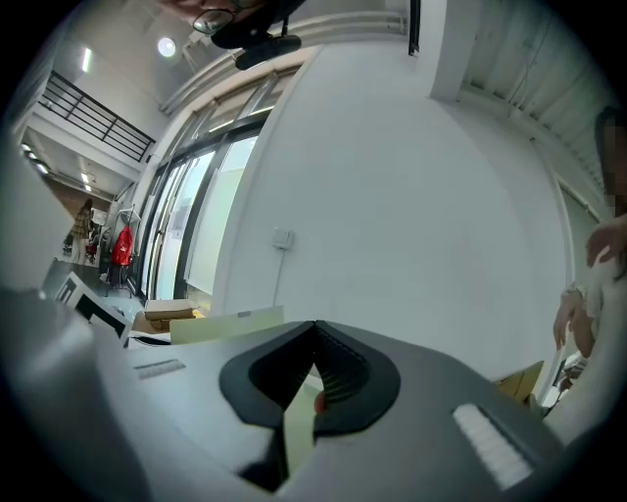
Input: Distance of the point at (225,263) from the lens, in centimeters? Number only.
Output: 69.8
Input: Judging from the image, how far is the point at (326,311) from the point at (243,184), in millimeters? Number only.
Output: 800
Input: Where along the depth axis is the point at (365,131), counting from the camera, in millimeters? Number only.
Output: 660
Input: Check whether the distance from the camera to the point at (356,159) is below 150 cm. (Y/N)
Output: Y.
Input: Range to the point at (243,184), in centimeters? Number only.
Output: 77.3
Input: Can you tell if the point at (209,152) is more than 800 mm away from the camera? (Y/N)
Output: Y.
